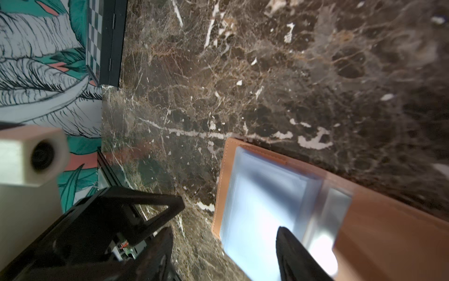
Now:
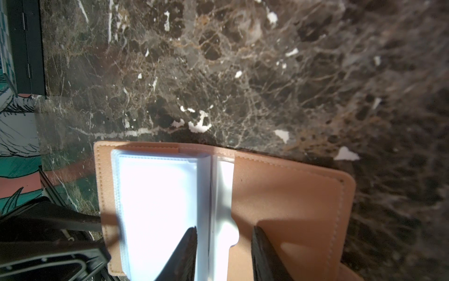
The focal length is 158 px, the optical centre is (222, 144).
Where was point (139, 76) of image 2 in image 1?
[239, 83]
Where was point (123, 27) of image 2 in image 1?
[226, 33]
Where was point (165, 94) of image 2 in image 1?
[271, 104]
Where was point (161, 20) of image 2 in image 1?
[280, 31]
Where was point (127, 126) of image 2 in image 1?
[212, 128]
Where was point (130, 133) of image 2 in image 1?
[215, 135]
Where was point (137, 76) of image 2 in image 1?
[236, 83]
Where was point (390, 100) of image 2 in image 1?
out of view
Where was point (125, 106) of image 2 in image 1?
[213, 109]
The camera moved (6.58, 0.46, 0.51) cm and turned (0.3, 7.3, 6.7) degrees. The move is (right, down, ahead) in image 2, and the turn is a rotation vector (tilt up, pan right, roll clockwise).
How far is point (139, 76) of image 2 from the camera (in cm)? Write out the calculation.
Same point in image 1: (239, 83)
Lens distortion: small, but non-square pixels can throw off triangulation
Estimated depth ~ 14.3 cm
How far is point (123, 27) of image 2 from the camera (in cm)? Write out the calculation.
Same point in image 1: (226, 33)
Lens distortion: small, but non-square pixels can throw off triangulation
Estimated depth ~ 14.6 cm
